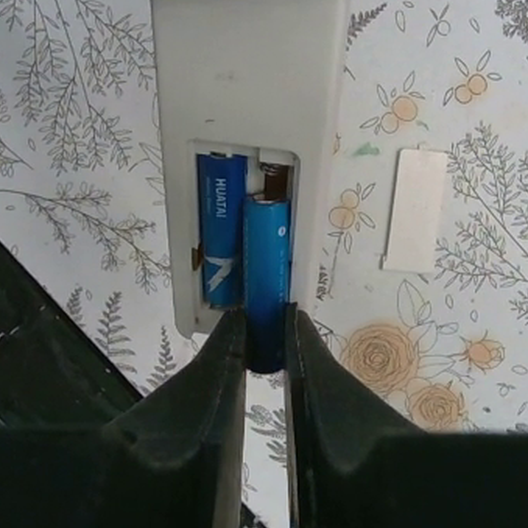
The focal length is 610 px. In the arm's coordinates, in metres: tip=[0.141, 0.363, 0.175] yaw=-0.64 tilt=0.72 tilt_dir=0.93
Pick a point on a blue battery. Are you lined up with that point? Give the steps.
Blue battery: at (221, 175)
Spot straight below the gripper: (267, 323)
Gap right in the image ≈ -0.009 m
Gap up in the image ≈ 0.036 m
Image right, in the arm's axes = (cos(yaw), sin(yaw)) = (cos(-0.64), sin(-0.64)) = (0.802, -0.597)
Image up, in the arm's axes = (-sin(yaw), cos(yaw)) = (0.597, 0.802)
Move = gap right × image right + gap up × image up = -0.009 × (0.802, -0.597) + 0.036 × (0.597, 0.802) = (0.014, 0.034) m
Target = tip + move = (0.141, 0.363) + (0.014, 0.034) = (0.155, 0.397) m
Distance to move = √(0.014² + 0.034²) = 0.037 m
Lined up (within 0.02 m)? 0.037 ≥ 0.02, so no
